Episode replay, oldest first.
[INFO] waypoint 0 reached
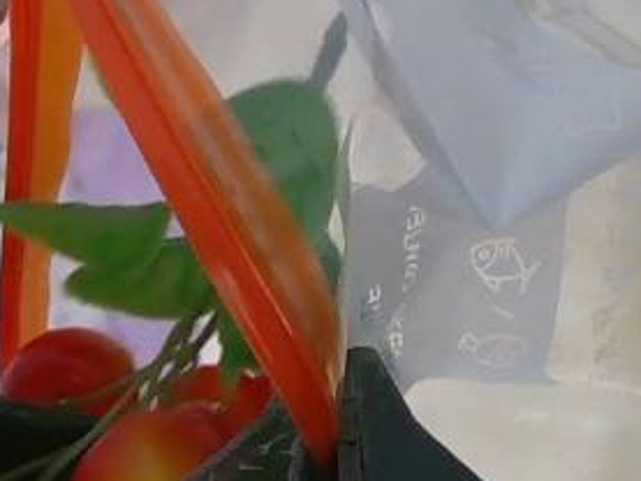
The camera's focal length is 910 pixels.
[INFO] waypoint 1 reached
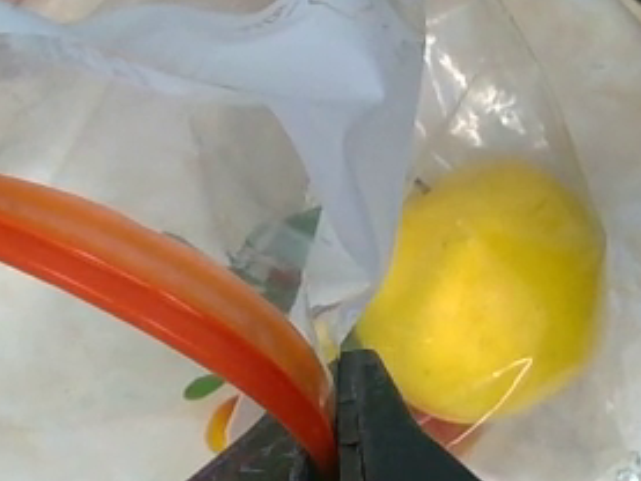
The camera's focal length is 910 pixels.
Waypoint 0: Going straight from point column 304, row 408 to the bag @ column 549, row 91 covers 23.7 centimeters.
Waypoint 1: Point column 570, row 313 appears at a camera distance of 26.0 centimeters.
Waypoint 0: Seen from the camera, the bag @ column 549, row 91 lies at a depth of 31.5 centimeters.
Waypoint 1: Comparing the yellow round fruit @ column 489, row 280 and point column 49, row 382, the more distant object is point column 49, row 382.
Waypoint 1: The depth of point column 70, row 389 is 35.4 centimeters.
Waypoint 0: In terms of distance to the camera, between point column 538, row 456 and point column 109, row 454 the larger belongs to point column 538, row 456.
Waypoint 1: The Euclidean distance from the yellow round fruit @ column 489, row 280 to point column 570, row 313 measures 2.7 centimeters.
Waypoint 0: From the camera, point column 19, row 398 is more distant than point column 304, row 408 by 4.6 centimeters.
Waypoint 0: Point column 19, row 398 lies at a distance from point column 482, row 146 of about 20.5 centimeters.
